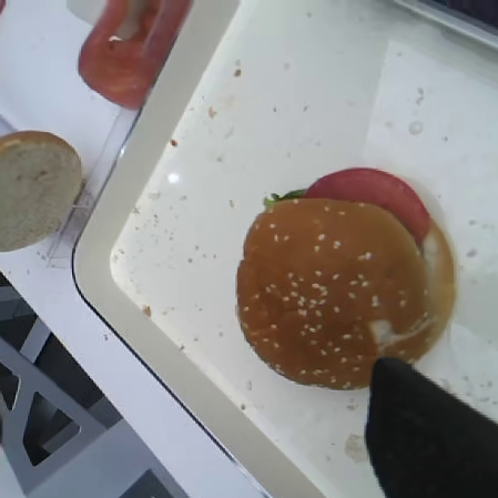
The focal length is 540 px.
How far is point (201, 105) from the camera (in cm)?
30.7
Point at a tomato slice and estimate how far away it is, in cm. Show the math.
Pixel: (375, 187)
Opposite edges: (325, 175), (429, 221)
Span in pixels = √((429 − 325)² + (221 − 175)²) = 114 px
True span ≈ 4.7 cm
Distance from the camera = focal length × true span ÷ span in pixels = 540 × 4.7 ÷ 114 = 22.3 cm
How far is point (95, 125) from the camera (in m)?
0.353
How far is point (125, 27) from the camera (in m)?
0.294
